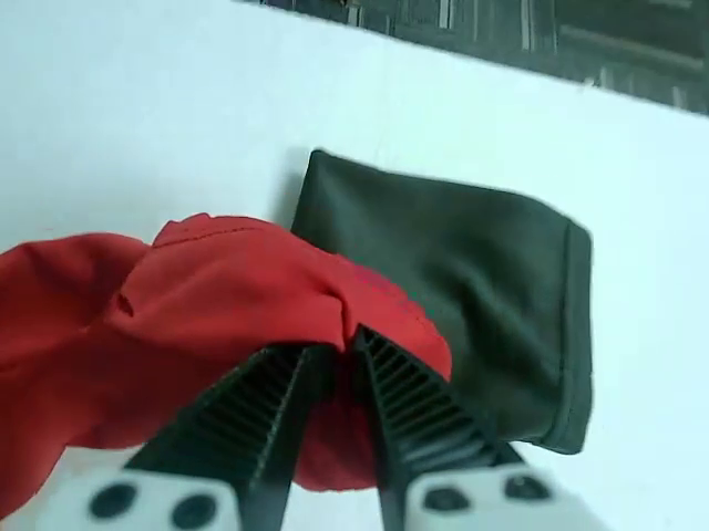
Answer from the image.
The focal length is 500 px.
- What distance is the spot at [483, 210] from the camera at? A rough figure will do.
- About 0.30 m.
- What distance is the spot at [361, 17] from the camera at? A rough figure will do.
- About 1.16 m.
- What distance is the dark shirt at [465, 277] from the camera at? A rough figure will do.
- About 0.28 m.
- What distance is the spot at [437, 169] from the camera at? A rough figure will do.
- About 0.34 m.
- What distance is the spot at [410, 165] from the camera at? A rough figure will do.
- About 0.33 m.
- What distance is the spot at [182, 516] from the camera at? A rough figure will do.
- About 0.07 m.
